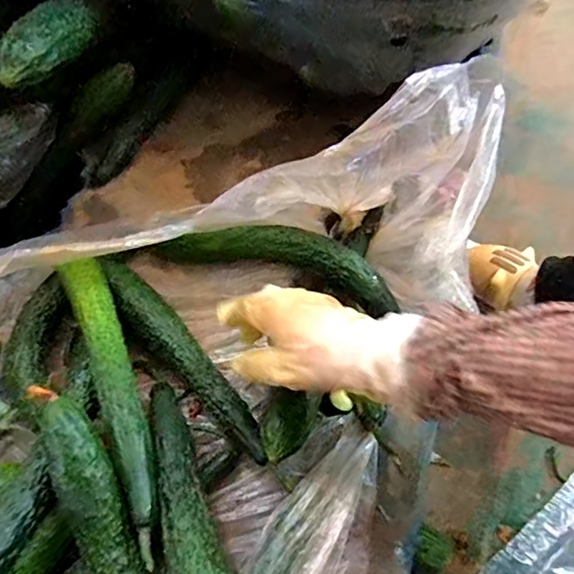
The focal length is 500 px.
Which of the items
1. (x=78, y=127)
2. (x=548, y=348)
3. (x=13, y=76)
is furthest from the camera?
(x=78, y=127)

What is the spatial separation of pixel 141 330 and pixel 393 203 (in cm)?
28.7

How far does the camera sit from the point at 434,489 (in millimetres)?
535

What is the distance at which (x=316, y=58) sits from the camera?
529 millimetres

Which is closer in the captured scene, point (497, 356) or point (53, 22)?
point (497, 356)

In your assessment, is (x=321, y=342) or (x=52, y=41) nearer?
(x=321, y=342)

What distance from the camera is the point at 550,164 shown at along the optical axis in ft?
2.41

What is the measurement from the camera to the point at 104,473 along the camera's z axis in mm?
344

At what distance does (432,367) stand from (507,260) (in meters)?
0.33

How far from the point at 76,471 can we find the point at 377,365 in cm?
21.3

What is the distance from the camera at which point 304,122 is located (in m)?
0.59

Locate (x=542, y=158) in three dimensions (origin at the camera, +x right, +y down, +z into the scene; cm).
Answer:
(37.5, -18.8, 73.9)

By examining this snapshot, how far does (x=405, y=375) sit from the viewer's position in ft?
0.97

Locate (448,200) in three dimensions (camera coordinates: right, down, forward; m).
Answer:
(0.159, -0.085, 0.495)

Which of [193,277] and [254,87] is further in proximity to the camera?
[254,87]

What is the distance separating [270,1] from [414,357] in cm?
38.9

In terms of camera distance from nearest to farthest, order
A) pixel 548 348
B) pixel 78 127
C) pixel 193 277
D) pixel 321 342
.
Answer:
pixel 548 348 < pixel 321 342 < pixel 193 277 < pixel 78 127

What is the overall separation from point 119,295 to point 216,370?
0.11 metres

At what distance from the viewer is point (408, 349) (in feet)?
0.97

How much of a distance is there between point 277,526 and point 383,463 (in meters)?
0.10

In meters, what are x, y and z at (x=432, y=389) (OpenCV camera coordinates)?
(0.084, 0.060, 0.292)

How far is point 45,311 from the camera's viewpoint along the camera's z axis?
46.6 cm

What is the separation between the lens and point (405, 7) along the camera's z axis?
18.33 inches
